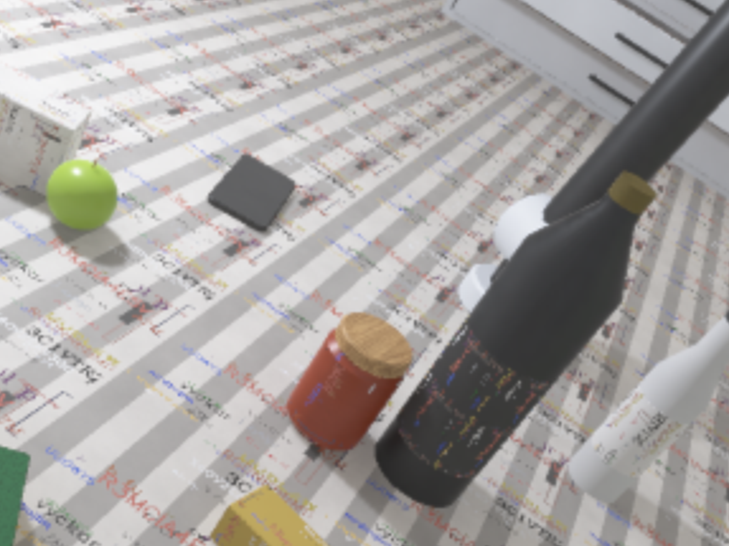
**Under 17 inches from the camera, the box at (21, 128)?**
No.

**How far off is point (580, 181) from whoever took this picture? Tell me briefly.**
Its depth is about 44.2 inches.

**At what distance from the camera does point (364, 410) appear? Tell me briefly.**
About 31.7 inches from the camera.

**Which is at a greater distance from the camera, point (194, 49) or point (664, 374)? Tell me briefly.**
I'd go with point (194, 49).

**How far away from the viewer does point (273, 67) sit? Tell me briefly.**
Looks like 59.8 inches.

**In this picture, how far from the camera is point (422, 336)? Tell me briefly.**
About 42.5 inches.

**I'm wondering how far the box at (21, 128) is from point (580, 181). Tell me briefly.**
Close to 23.4 inches.

